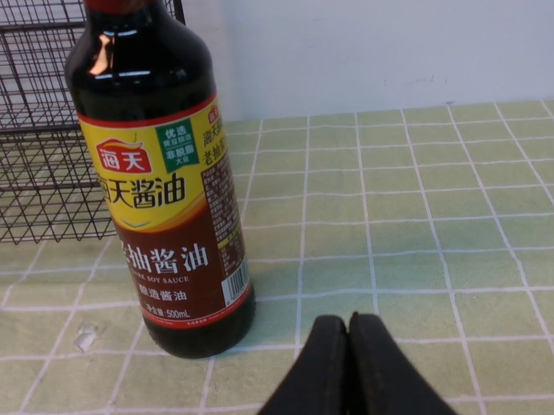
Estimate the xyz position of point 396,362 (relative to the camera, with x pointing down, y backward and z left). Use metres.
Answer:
(0.023, -0.081, -0.018)

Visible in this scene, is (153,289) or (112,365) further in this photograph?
(112,365)

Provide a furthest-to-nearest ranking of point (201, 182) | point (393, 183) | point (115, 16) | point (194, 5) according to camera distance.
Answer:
point (194, 5) → point (393, 183) → point (201, 182) → point (115, 16)

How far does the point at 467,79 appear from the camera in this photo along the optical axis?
1.847 feet

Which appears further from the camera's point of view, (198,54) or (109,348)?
(109,348)

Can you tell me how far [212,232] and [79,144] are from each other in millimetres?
317

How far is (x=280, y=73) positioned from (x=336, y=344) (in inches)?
19.79

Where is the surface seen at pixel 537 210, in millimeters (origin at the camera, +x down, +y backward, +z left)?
(3, -412, -199)

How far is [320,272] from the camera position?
369 mm

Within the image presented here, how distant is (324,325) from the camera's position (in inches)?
3.86

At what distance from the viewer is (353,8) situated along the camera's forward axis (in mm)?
525

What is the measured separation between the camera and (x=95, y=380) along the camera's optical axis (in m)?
0.304

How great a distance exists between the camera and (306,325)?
0.328 metres

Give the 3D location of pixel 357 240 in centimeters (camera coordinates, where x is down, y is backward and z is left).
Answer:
(2.4, -39.7, -5.8)

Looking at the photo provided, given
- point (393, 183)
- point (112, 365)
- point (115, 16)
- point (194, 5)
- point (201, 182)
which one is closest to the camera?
point (115, 16)

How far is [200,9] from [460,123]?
0.903 ft

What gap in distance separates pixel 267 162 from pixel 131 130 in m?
0.290

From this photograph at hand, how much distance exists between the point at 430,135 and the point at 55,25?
0.346m

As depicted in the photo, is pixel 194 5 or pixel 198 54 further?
pixel 194 5

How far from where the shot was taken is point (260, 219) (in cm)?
42.9

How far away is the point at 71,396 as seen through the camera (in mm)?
296

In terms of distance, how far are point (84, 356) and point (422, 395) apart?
282mm

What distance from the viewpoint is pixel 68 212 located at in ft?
1.397
